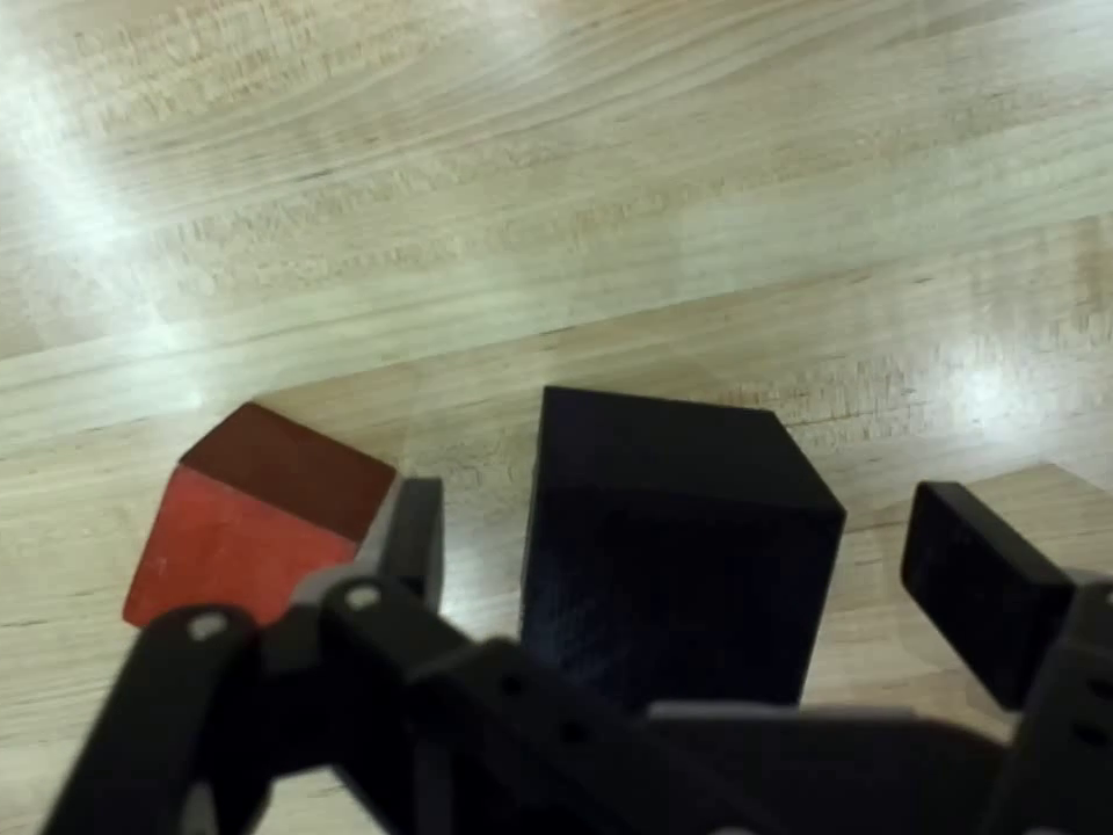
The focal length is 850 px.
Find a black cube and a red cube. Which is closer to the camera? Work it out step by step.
Black cube: pixel (678, 563), depth ≈ 18.5 cm
Red cube: pixel (235, 538), depth ≈ 21.4 cm
Compare the depths: 18.5 < 21.4
Closer: black cube
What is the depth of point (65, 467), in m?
0.27
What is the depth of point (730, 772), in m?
0.08
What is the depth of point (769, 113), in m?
0.22
